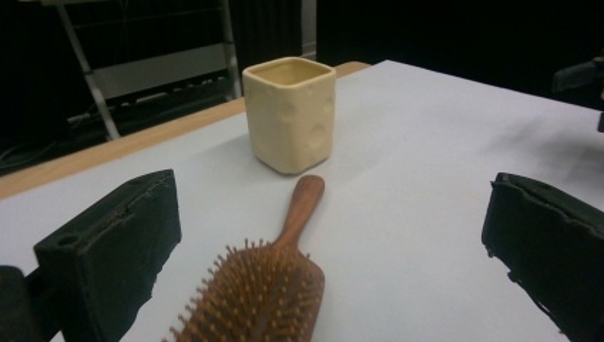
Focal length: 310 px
[request] Does reaching the hairbrush with the camera take a longer move than reaching the cup?
[reply] no
[request] Imagine walking toward the camera from a point far beyond both objects along its line of sight. Which would you reach second, the hairbrush or the cup?
[reply] the hairbrush
